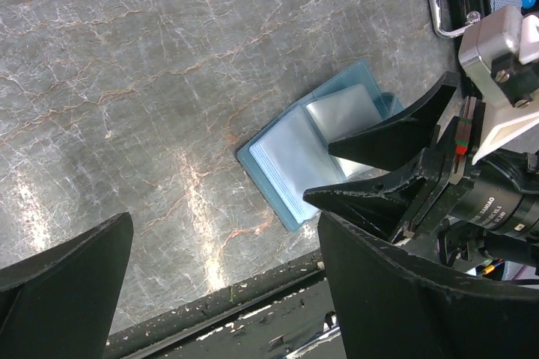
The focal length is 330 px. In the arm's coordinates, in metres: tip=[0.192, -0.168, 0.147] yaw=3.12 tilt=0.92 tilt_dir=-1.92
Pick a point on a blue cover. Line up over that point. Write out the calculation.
Blue cover: at (355, 75)
Going straight down, the gripper lands at: (162, 197)
Offset right in the image ≈ 0.178 m
Offset up in the image ≈ 0.115 m
Image right, in the arm's axes = (cos(yaw), sin(yaw)) = (cos(3.12), sin(3.12)) = (-1.000, 0.022)
Image up, in the arm's axes = (-sin(yaw), cos(yaw)) = (-0.022, -1.000)
Move = offset right × image right + offset up × image up = 0.178 × (-1.000, 0.022) + 0.115 × (-0.022, -1.000) = (-0.181, -0.111) m
Goal = tip + move = (0.192, -0.168) + (-0.181, -0.111) = (0.011, -0.279) m
Distance to move = √((-0.181)² + (-0.111)²) = 0.212 m
Lined up before the move (within 0.02 m)? 0.212 ≥ 0.02, so no
